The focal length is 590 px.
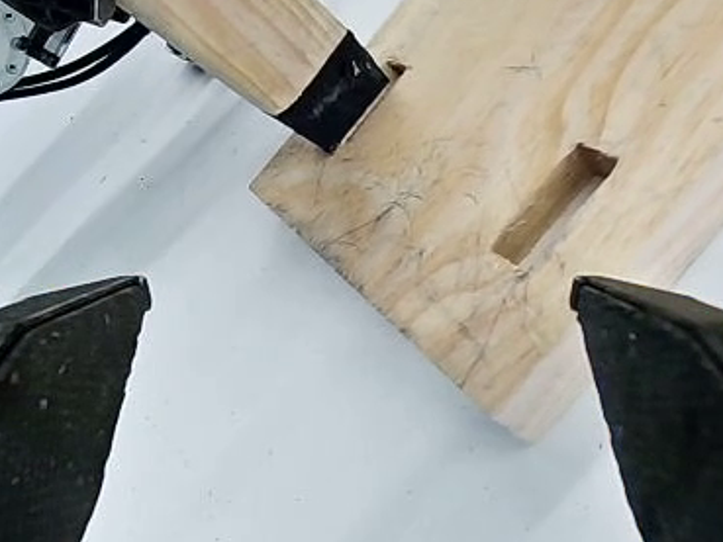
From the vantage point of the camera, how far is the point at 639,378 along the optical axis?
80mm

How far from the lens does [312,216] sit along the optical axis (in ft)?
0.662

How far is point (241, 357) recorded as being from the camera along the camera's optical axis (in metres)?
0.227

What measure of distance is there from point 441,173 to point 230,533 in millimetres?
133

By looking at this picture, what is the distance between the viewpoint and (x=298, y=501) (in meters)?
0.185

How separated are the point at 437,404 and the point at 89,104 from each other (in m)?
0.361

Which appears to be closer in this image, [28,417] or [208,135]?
[28,417]

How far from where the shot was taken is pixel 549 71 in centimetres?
17.0

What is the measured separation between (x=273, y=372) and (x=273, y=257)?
0.050m

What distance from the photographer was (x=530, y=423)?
145 mm

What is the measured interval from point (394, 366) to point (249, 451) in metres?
0.060

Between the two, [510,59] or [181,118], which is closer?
[510,59]

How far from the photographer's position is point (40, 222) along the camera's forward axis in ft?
1.227

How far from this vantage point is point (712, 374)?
63 millimetres

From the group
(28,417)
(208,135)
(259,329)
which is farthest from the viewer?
(208,135)

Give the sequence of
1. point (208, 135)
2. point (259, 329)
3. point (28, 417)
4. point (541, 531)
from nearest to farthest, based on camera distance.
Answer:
point (28, 417) < point (541, 531) < point (259, 329) < point (208, 135)

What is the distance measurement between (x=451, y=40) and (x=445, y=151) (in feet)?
0.152

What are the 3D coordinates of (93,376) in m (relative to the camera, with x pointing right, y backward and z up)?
(-0.037, -0.083, -0.015)

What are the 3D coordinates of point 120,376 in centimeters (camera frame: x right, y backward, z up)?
(-3.7, -9.3, -1.6)

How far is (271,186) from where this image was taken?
0.725ft

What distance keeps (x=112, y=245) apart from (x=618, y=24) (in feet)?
0.846

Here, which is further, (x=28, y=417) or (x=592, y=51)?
(x=592, y=51)

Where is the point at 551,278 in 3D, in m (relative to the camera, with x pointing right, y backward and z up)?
(0.046, -0.143, -0.002)
